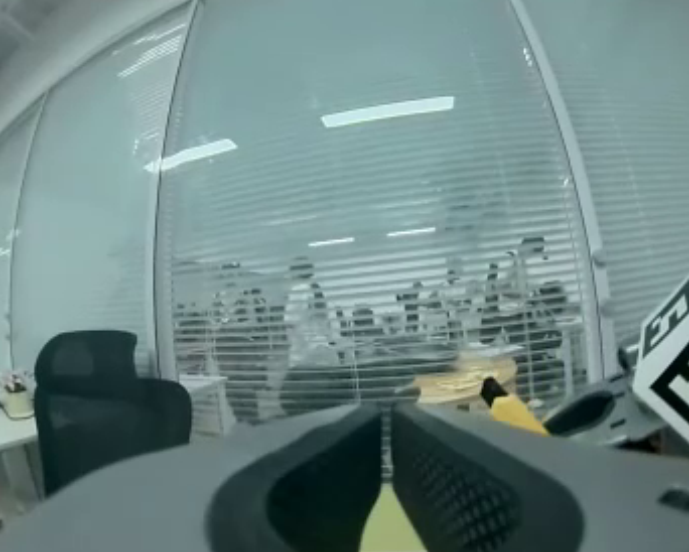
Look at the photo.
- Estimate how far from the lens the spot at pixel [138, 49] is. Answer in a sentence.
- The photo places the spot at pixel [138, 49] at a depth of 93.5 cm.
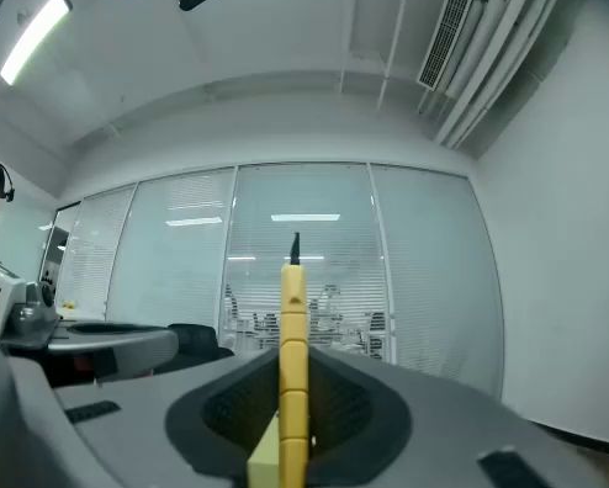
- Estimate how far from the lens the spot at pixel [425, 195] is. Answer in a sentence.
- The photo places the spot at pixel [425, 195] at a depth of 138.0 cm.
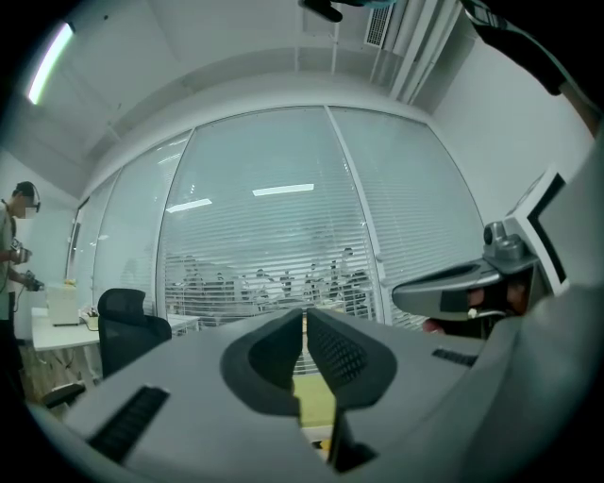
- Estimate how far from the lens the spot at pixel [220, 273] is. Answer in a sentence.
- The photo places the spot at pixel [220, 273] at a depth of 55.8 cm.
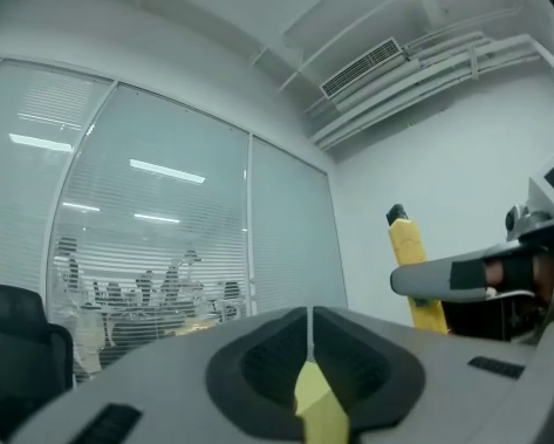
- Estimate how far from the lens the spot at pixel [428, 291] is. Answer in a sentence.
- The photo places the spot at pixel [428, 291] at a depth of 9.1 cm.
